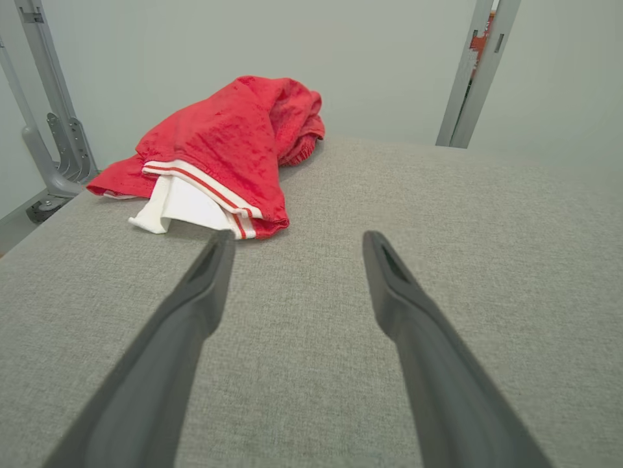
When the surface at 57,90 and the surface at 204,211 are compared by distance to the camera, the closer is the surface at 204,211.
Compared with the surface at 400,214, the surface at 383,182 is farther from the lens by 1.9 inches.
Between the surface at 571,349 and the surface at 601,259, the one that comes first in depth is the surface at 571,349.
